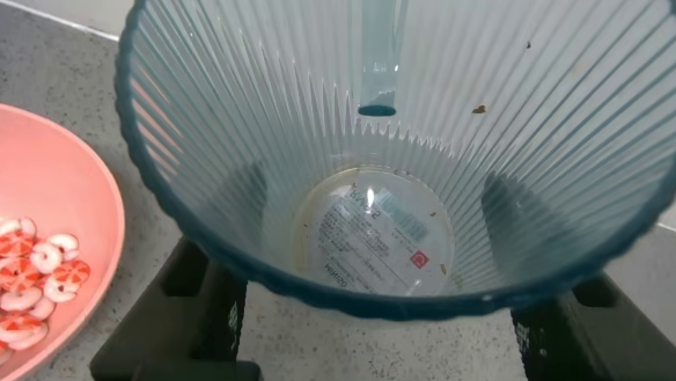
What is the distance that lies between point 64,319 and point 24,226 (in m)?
0.063

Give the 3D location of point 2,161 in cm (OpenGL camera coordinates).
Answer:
(-18.0, 1.5, -20.2)

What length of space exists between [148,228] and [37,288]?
0.071 m

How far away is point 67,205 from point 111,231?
0.165ft

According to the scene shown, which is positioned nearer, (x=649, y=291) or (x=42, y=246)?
(x=42, y=246)

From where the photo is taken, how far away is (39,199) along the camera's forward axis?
0.714 ft

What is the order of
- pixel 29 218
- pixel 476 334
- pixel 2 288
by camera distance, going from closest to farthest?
pixel 2 288 < pixel 29 218 < pixel 476 334

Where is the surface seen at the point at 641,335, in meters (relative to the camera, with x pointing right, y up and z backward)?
(0.058, -0.028, -0.070)

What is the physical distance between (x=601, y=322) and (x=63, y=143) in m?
0.238

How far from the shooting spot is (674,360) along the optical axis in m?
0.065

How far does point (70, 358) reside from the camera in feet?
0.665

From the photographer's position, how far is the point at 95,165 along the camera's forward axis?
0.194 m

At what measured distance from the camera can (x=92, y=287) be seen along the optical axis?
0.668 ft

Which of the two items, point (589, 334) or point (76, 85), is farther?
point (76, 85)

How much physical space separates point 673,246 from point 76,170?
73.3 cm

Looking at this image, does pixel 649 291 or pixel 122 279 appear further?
pixel 649 291

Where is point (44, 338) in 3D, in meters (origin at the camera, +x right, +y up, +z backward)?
(-0.152, -0.077, -0.191)

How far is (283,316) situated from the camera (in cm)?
26.1

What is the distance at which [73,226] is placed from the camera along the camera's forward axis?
22.1 centimetres

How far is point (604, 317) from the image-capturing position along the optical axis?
0.074 meters

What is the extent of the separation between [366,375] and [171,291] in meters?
0.221

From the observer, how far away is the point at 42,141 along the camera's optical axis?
0.651ft

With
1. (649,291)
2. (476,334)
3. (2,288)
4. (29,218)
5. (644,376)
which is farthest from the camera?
(649,291)
